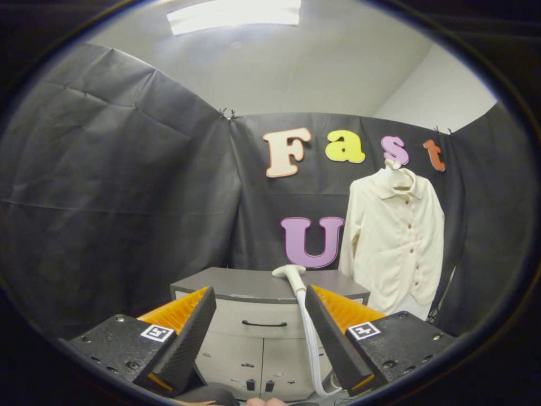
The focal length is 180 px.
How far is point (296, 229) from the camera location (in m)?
0.907

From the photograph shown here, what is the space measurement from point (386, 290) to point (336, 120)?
109.0cm

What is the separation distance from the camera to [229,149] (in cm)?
97.7

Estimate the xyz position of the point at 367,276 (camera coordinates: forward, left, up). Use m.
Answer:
(0.473, -0.304, -0.257)

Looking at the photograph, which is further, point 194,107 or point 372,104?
point 372,104

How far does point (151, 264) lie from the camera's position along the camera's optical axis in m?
0.479

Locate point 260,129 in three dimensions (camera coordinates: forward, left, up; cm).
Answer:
(103.6, 6.0, 51.1)

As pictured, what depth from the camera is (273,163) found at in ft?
3.181

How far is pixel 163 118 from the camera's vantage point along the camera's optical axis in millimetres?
540

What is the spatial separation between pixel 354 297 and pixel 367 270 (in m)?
0.173

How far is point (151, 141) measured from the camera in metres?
0.501

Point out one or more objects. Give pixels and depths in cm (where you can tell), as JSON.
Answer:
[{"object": "grey cabinet", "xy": [260, 321], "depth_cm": 34.7}, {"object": "cream shirt", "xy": [395, 242], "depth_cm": 50.2}, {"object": "garment steamer", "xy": [289, 271], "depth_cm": 47.5}, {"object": "bright ceiling light", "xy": [235, 12]}]

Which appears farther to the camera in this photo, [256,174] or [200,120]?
[256,174]

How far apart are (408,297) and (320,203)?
25.60 inches

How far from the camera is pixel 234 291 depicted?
39.8cm

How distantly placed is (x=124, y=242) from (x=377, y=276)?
2.549 ft

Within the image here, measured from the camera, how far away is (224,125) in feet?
3.209

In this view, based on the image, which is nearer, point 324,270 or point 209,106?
point 324,270
